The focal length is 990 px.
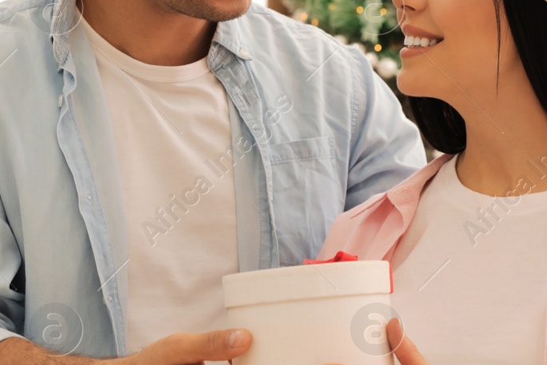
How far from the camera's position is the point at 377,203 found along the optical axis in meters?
1.48

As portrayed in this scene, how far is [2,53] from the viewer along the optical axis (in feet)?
5.15

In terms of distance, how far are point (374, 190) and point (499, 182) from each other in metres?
0.36

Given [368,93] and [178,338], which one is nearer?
[178,338]

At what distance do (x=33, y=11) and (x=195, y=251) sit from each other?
0.50 metres

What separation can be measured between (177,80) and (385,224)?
45 centimetres

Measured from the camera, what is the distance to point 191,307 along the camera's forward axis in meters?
1.54

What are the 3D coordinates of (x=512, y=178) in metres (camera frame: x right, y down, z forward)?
(0.33, -0.01, 1.38)

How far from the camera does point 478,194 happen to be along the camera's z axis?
4.59 ft

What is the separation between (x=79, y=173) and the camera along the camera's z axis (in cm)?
150

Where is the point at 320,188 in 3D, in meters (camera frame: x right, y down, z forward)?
(0.08, 0.01, 1.65)

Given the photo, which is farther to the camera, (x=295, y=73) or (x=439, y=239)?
(x=295, y=73)

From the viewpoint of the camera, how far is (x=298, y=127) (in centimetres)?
167

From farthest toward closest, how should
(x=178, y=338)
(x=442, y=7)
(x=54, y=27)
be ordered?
(x=54, y=27) → (x=442, y=7) → (x=178, y=338)

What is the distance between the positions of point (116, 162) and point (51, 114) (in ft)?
0.41

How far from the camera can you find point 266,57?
1745 millimetres

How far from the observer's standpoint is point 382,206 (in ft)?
4.82

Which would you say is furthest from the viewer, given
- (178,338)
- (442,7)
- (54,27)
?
(54,27)

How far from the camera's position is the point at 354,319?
1.02 metres

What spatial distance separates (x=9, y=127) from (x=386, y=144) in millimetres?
658

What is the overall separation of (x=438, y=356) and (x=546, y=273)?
0.56 ft

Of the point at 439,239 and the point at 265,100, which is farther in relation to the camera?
the point at 265,100

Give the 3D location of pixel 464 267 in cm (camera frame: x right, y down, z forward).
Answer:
(25, 11, 134)
